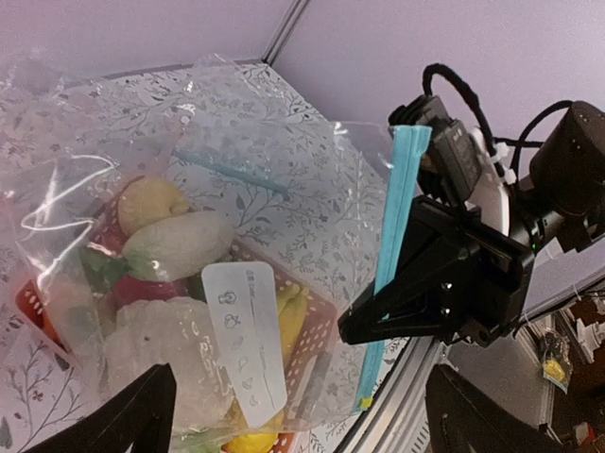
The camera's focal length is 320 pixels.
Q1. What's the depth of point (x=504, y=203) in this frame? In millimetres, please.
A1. 152 mm

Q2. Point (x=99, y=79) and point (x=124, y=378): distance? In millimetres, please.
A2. 541 mm

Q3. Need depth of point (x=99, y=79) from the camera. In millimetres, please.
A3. 482 mm

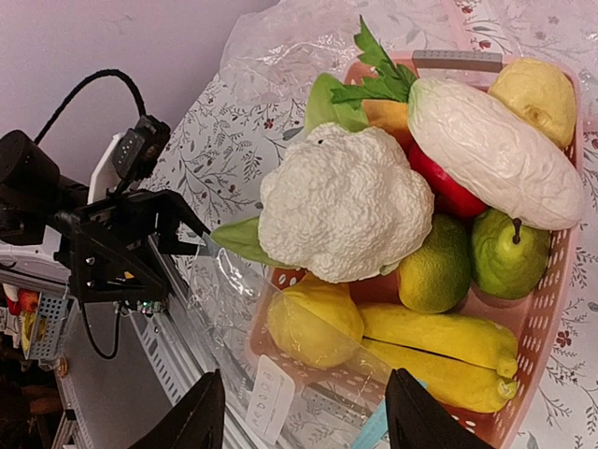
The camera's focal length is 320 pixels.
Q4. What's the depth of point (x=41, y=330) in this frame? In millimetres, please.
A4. 573 mm

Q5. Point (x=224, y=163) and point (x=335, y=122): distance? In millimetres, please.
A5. 264 mm

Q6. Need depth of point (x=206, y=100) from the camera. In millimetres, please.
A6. 548 mm

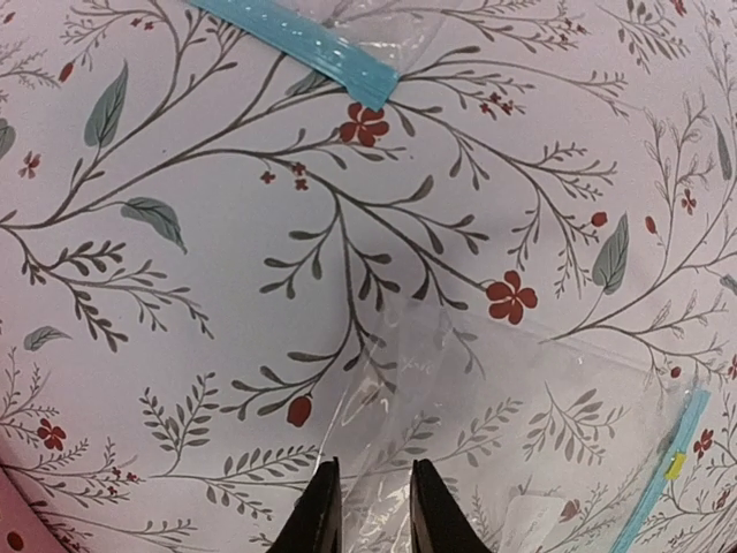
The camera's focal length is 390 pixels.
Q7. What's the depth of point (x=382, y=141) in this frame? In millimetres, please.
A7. 121 mm

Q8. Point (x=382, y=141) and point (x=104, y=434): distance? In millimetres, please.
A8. 142 mm

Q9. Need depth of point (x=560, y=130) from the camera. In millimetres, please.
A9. 129 mm

